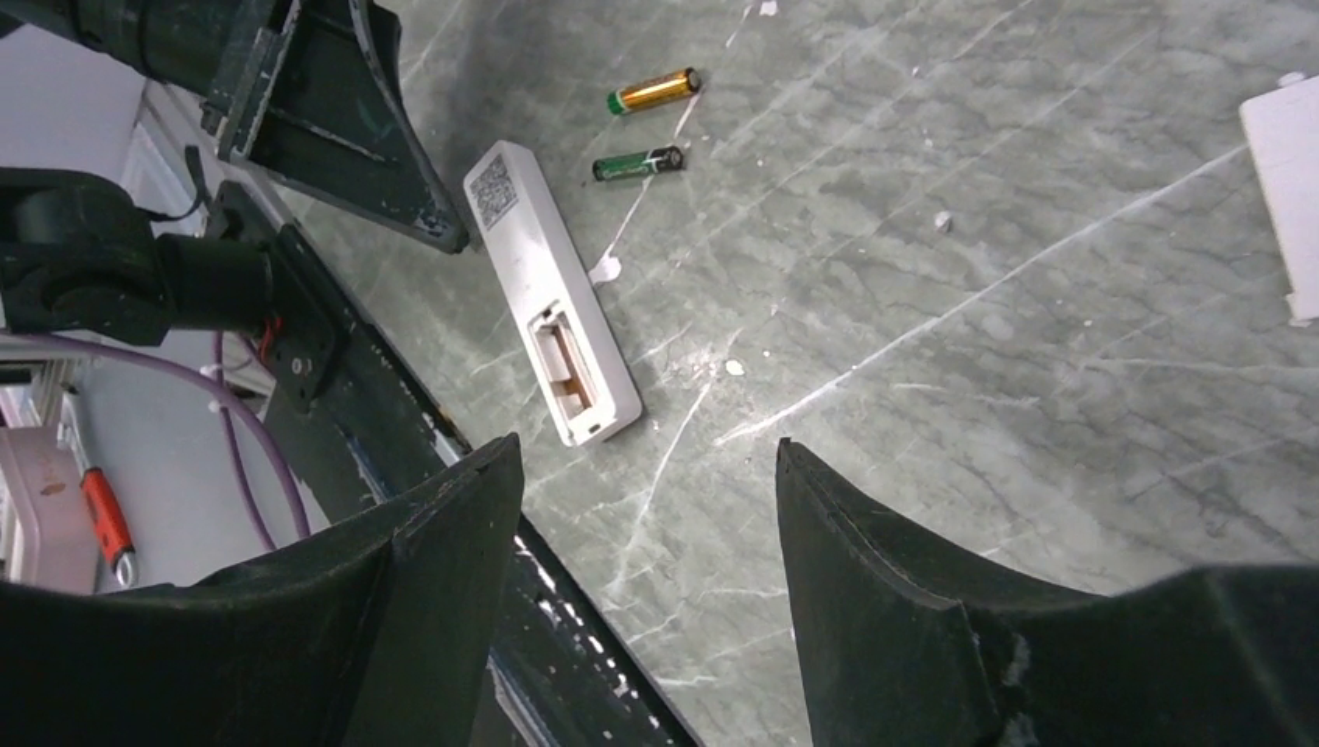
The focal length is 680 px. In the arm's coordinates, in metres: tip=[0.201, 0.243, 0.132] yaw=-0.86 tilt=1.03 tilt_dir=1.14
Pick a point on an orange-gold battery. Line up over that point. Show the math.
Orange-gold battery: at (675, 86)
Spot straight below the gripper: (847, 426)
Gap right in the picture ~ -0.066 m
Gap up in the picture ~ 0.138 m
Picture right, in the arm's axes = (cos(yaw), sin(yaw)) = (cos(-0.86), sin(-0.86)) = (0.652, -0.758)
Picture up, in the arm's axes = (-sin(yaw), cos(yaw)) = (0.758, 0.652)
Move = gap right * picture right + gap up * picture up = -0.066 * (0.652, -0.758) + 0.138 * (0.758, 0.652) = (0.062, 0.140) m
Target = tip + move = (0.201, 0.243) + (0.062, 0.140) = (0.263, 0.383) m
Distance to move = sqrt(0.062**2 + 0.140**2) = 0.153 m
Lined up before the move (within 0.02 m)? 0.153 >= 0.02, so no
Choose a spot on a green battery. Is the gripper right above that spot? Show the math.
Green battery: at (652, 162)
Spot straight below the gripper: (847, 426)
Gap right in the picture ~ -0.078 m
Gap up in the picture ~ 0.110 m
Picture right, in the arm's axes = (cos(yaw), sin(yaw)) = (cos(-0.86), sin(-0.86)) = (0.652, -0.758)
Picture up, in the arm's axes = (-sin(yaw), cos(yaw)) = (0.758, 0.652)
Move = gap right * picture right + gap up * picture up = -0.078 * (0.652, -0.758) + 0.110 * (0.758, 0.652) = (0.033, 0.131) m
Target = tip + move = (0.201, 0.243) + (0.033, 0.131) = (0.234, 0.374) m
Distance to move = sqrt(0.033**2 + 0.131**2) = 0.135 m
Lined up (within 0.02 m)? 0.135 >= 0.02, so no
